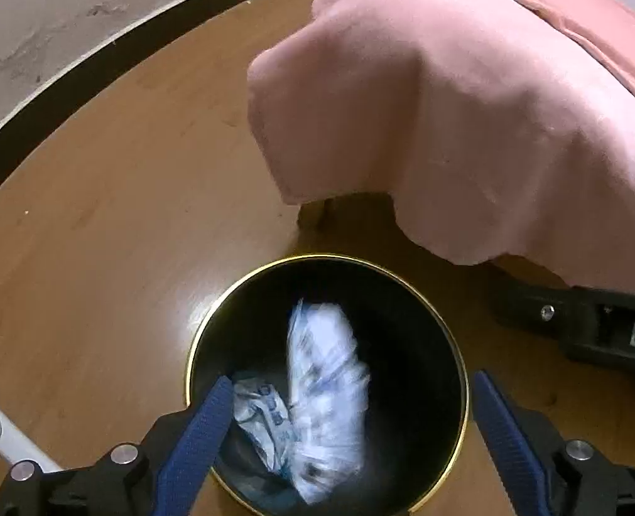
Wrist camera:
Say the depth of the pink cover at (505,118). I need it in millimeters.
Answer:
242 mm
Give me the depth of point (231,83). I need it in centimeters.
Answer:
75.4 cm
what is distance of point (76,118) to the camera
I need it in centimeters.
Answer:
63.2 cm
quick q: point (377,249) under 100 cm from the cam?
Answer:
yes
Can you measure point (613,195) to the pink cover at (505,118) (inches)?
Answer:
4.7 in
